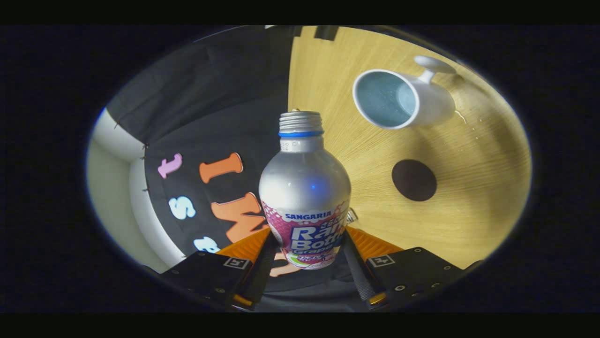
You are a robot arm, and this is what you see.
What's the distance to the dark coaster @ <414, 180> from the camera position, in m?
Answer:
0.166 m
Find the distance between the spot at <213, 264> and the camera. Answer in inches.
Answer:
2.5 in
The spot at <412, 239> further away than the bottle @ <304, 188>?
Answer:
yes
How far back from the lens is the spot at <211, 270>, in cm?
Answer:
5.8 cm
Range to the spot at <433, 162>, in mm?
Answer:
127 mm
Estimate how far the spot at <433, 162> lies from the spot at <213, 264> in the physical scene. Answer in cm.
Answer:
22.4 cm
